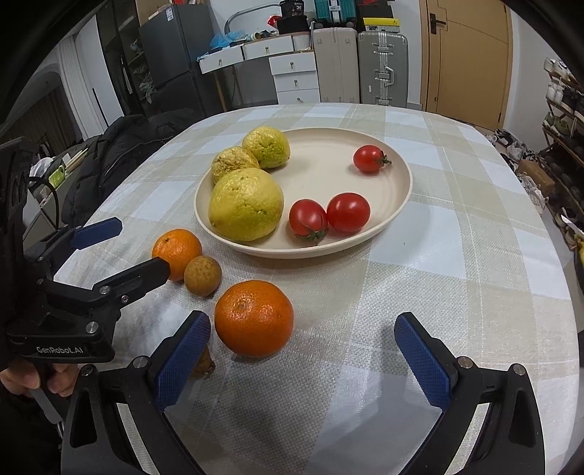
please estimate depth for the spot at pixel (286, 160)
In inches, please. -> 9.9 in
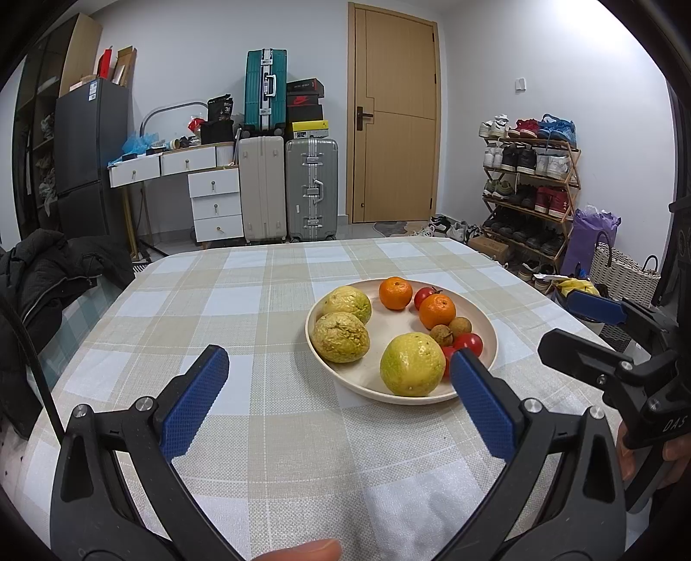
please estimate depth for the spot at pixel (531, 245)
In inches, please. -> 61.3 in
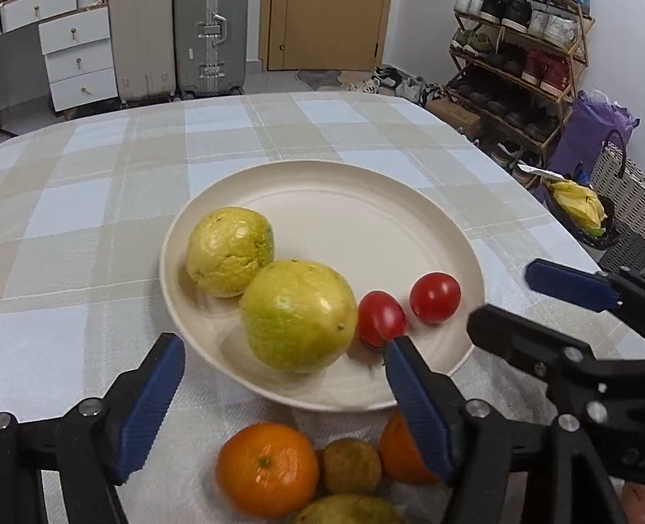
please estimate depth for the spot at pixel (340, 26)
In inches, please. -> 89.6 in
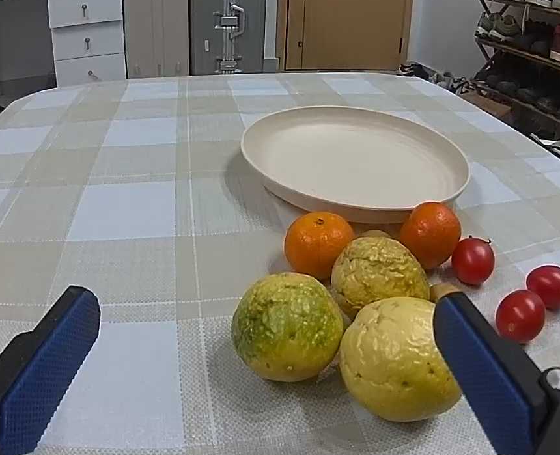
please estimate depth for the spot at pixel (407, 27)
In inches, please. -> 110.3 in
